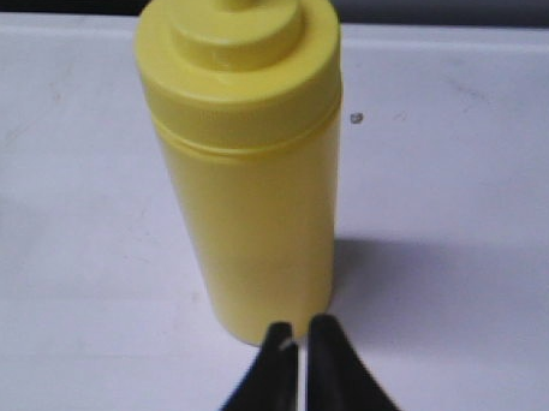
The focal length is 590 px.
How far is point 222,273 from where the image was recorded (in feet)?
0.755

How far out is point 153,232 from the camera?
0.329 meters

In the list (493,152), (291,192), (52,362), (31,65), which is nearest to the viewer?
(291,192)

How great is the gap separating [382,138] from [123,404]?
0.206 meters

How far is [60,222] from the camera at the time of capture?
13.22 inches

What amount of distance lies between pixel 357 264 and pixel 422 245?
3.7cm

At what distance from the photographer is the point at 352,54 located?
0.403 metres

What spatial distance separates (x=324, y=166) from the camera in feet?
0.615

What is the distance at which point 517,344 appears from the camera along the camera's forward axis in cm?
28.0

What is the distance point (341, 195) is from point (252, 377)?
9.95 inches

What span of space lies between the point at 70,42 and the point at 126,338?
0.232 meters

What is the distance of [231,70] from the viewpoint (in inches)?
6.15

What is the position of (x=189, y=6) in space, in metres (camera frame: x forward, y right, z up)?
(0.162, -0.023, 0.054)

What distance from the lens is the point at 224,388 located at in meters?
0.276

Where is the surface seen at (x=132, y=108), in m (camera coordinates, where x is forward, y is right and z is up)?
(0.384, -0.091, 0.062)

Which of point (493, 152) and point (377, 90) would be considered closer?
point (493, 152)

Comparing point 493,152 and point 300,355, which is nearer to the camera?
point 300,355

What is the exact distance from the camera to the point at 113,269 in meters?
0.316

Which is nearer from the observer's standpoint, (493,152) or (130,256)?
(130,256)

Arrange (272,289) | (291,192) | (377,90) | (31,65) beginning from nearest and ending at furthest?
(291,192), (272,289), (377,90), (31,65)

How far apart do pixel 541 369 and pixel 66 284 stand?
0.237 metres

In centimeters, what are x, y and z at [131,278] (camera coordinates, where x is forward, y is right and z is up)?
(31.3, -7.4, -3.8)

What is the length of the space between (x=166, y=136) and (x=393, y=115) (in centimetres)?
22.5
